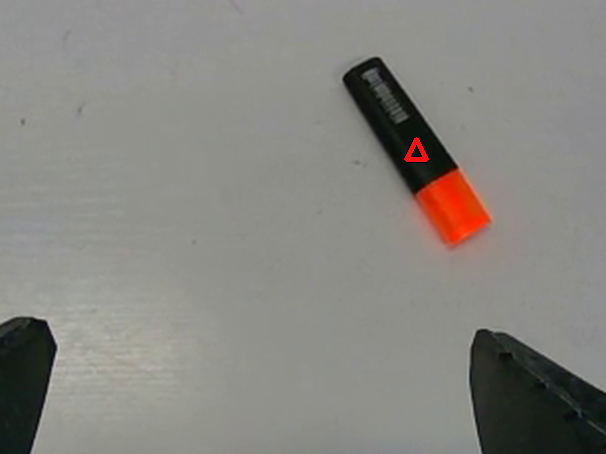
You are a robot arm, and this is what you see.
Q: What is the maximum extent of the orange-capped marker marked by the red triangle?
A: 106 millimeters.
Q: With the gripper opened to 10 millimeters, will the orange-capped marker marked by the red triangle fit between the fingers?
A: No.
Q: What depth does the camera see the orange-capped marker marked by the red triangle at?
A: 390 millimeters.
